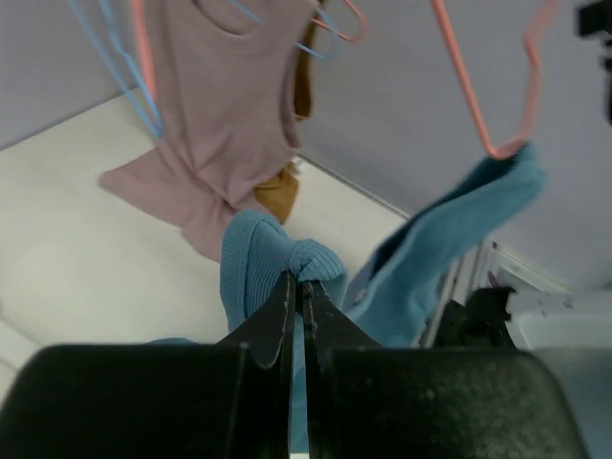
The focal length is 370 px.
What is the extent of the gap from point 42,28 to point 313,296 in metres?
0.674

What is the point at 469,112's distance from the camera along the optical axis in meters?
0.648

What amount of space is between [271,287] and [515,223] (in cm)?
72.3

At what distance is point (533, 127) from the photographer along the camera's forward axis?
610 mm

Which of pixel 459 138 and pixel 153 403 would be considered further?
pixel 459 138

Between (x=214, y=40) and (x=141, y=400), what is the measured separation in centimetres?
55.9

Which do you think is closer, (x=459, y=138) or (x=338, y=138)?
(x=459, y=138)

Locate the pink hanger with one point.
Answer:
[470, 96]

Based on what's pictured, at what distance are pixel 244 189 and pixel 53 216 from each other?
28.4cm

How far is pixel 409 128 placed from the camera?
0.717m

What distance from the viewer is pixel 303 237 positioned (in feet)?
2.143

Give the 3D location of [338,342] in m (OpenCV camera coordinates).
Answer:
(0.007, 0.024, 0.080)

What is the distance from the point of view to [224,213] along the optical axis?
23.89 inches

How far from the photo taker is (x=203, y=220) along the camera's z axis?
1.998ft

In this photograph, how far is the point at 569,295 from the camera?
440mm

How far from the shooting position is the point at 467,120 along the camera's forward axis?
2.161 ft

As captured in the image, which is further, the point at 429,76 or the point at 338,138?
the point at 338,138

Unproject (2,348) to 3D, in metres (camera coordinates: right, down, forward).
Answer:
(-0.341, 0.129, 0.413)
